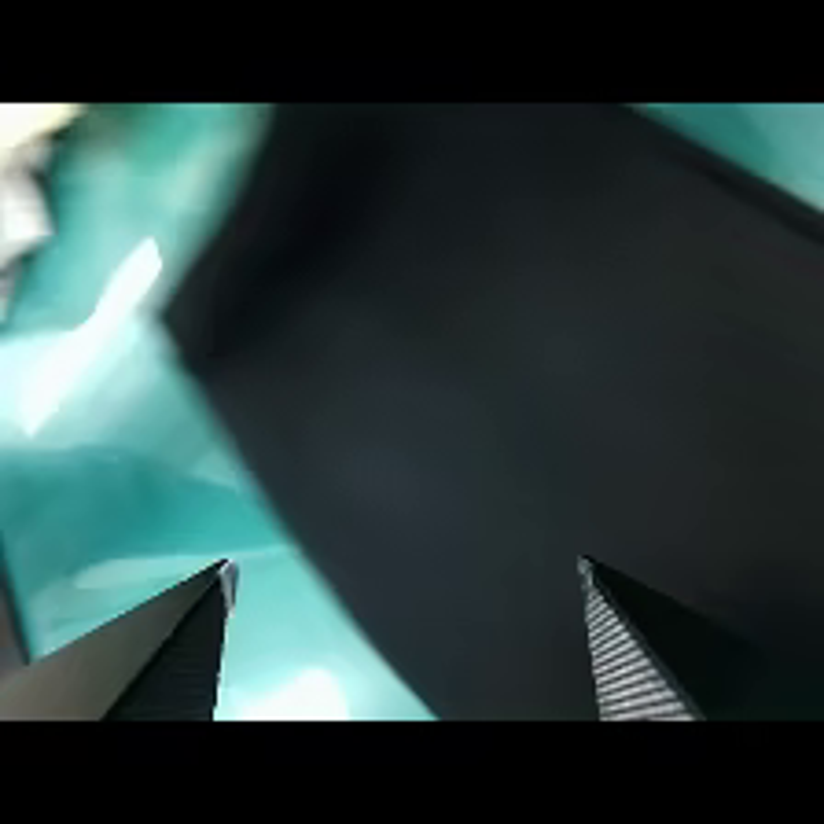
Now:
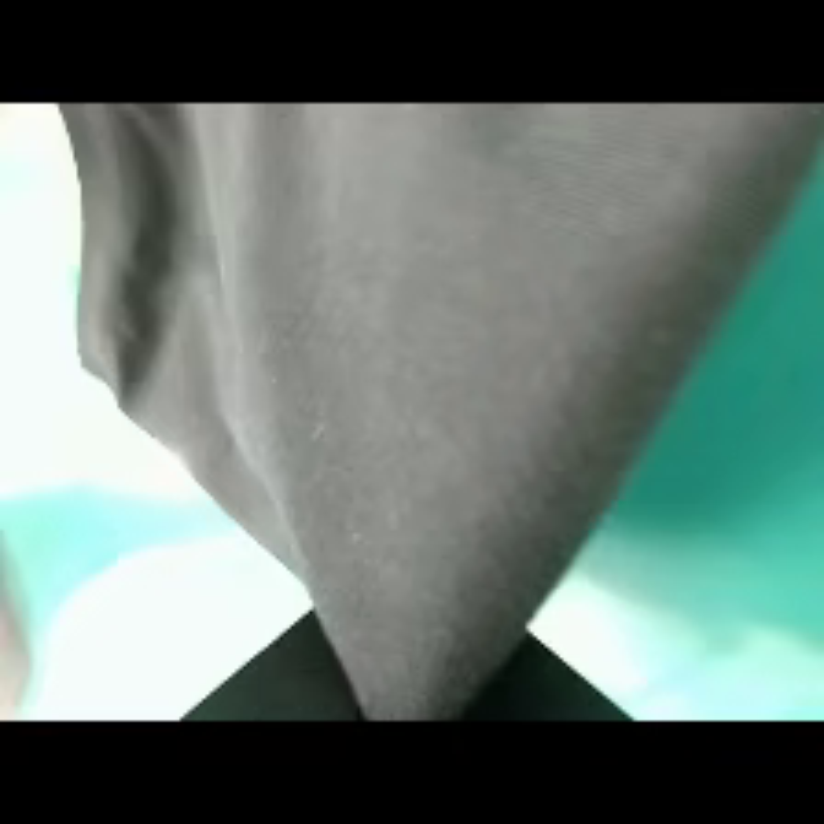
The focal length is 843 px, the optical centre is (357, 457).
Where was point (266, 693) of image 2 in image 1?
on the gripper
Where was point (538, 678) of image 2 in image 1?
on the gripper
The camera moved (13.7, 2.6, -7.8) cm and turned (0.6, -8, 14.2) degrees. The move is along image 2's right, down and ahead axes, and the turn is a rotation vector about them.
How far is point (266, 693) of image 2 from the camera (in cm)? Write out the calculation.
Match in image 1: it moves with the camera, so can't triangulate
Depth ≈ 10.9 cm
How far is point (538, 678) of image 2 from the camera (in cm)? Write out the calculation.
Match in image 1: it moves with the camera, so can't triangulate
Depth ≈ 11.5 cm
